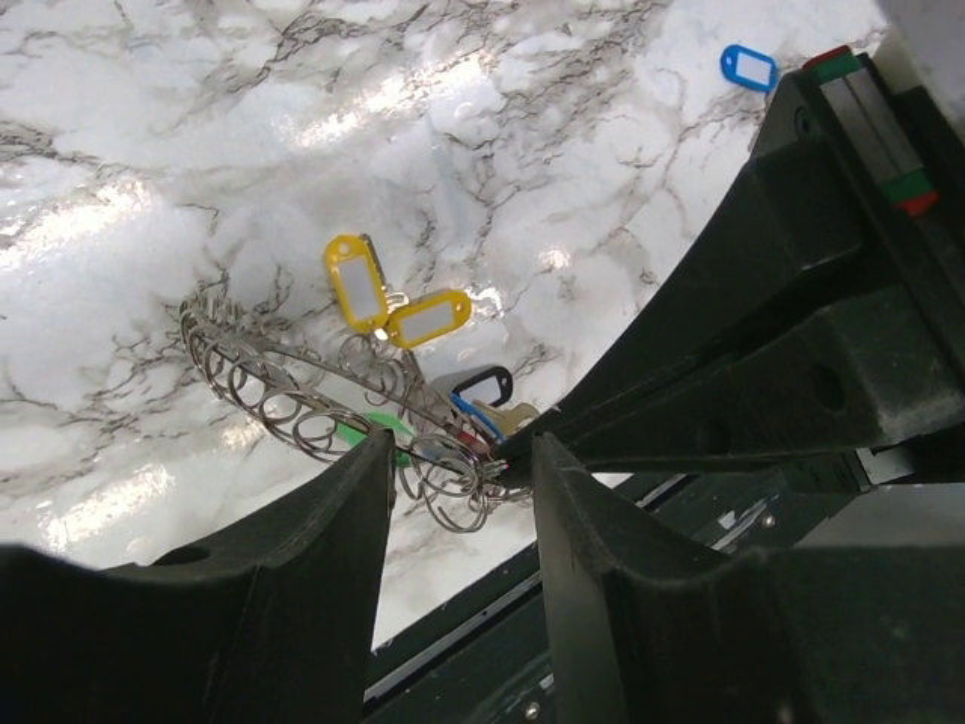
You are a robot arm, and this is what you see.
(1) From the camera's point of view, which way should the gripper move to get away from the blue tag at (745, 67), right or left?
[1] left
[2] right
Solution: [1]
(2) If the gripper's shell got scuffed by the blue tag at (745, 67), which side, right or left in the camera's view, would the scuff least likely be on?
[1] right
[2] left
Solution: [2]
